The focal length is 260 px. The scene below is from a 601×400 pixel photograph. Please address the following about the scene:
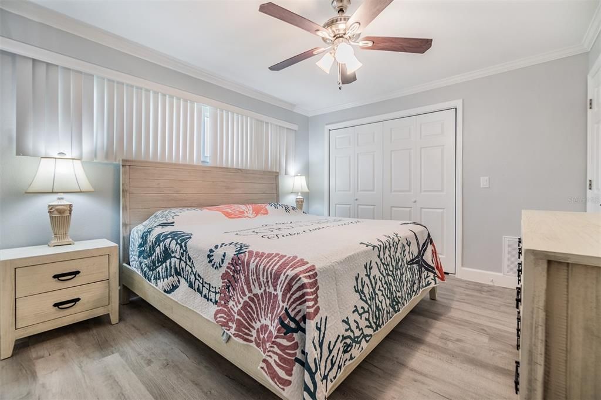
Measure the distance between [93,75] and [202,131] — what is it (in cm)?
103

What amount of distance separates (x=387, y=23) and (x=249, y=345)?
238 centimetres

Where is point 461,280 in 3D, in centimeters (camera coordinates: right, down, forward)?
(183, 92, 291)

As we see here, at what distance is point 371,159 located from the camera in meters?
3.71

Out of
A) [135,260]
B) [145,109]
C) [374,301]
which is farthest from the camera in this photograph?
[145,109]

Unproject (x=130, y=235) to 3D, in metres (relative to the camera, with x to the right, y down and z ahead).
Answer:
(-1.49, 0.31, 2.25)

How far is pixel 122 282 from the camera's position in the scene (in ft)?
7.41

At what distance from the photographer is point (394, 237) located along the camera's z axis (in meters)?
1.75

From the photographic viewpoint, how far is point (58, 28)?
2002 millimetres

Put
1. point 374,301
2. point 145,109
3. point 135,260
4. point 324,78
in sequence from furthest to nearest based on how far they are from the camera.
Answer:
point 324,78 > point 145,109 > point 135,260 > point 374,301

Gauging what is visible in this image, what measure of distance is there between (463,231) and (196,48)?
135 inches

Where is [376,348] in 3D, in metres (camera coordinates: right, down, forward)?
(0.48, 0.95, 1.63)

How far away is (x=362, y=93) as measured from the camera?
3.50 metres

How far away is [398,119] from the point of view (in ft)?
11.3

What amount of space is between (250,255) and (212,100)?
240 cm

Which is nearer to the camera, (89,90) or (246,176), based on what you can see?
(89,90)

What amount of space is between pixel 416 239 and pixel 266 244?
4.12ft

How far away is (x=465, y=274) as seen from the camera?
2.96 m

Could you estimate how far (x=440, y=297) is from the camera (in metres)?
2.44

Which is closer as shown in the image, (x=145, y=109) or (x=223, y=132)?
(x=145, y=109)

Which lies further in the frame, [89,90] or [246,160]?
[246,160]

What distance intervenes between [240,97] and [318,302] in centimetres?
302

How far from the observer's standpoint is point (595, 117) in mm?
2115
